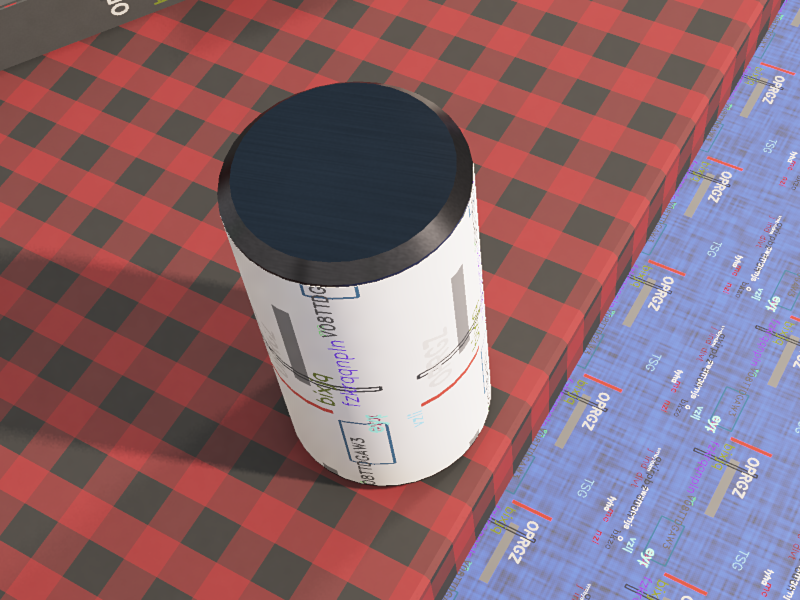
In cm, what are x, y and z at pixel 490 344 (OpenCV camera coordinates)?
(3.0, 1.5, 44.2)

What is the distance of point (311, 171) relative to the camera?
13.09 inches

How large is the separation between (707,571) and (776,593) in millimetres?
63

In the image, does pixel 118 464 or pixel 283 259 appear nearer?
pixel 283 259

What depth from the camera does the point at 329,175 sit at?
1.087ft

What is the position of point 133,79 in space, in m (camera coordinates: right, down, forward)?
(-0.107, -0.088, 0.525)

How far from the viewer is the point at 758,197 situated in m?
1.43

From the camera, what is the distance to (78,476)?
429 millimetres

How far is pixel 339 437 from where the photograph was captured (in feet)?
1.28

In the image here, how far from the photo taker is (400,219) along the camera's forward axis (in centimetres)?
32.2

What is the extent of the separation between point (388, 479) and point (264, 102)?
0.576 feet

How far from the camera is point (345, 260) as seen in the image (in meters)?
0.32

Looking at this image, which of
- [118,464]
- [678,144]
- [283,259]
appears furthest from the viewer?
[678,144]

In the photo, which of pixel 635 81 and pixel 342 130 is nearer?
pixel 342 130

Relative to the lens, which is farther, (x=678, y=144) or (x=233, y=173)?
(x=678, y=144)

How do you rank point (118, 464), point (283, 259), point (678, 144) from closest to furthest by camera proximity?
point (283, 259)
point (118, 464)
point (678, 144)

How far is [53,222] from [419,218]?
8.45 inches

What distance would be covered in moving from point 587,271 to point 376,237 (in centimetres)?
15.2

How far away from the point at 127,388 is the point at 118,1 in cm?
17.6

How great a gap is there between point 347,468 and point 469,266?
93mm

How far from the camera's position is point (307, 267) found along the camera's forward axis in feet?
1.04

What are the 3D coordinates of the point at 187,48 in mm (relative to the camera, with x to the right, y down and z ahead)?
(-86, -102, 532)

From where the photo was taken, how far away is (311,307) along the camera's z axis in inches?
12.91
